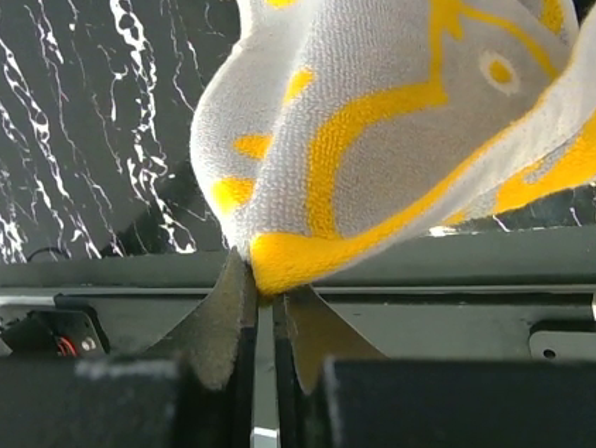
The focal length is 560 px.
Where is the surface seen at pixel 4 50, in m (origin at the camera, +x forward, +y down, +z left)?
(0.472, -0.155, 0.263)

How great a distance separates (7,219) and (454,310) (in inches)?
18.86

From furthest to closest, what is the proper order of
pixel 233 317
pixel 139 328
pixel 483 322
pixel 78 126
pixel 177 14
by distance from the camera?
pixel 139 328 → pixel 78 126 → pixel 177 14 → pixel 483 322 → pixel 233 317

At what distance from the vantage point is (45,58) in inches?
17.58

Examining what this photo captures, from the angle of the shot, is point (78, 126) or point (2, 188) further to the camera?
point (2, 188)

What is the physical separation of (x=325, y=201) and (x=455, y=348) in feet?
0.818

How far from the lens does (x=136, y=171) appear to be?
1.450ft

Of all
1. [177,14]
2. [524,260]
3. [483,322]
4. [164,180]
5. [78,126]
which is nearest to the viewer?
[524,260]

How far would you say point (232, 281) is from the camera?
0.114 metres

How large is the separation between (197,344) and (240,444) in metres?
0.031

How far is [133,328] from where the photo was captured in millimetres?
531

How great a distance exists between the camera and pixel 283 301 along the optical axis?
104mm

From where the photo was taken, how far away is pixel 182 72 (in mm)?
376

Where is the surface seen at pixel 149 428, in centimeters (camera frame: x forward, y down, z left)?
(3.2, 1.2, 0.9)

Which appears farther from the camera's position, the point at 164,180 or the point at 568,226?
the point at 164,180

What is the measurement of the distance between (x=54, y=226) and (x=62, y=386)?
0.556 meters

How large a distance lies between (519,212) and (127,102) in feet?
0.946

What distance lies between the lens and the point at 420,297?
352 millimetres

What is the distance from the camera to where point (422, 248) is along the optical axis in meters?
0.337

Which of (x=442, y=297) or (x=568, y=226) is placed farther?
(x=442, y=297)

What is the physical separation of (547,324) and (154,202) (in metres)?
0.295

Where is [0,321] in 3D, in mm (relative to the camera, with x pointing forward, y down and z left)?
(673, 121, 368)

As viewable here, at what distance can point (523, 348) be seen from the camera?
1.066 ft
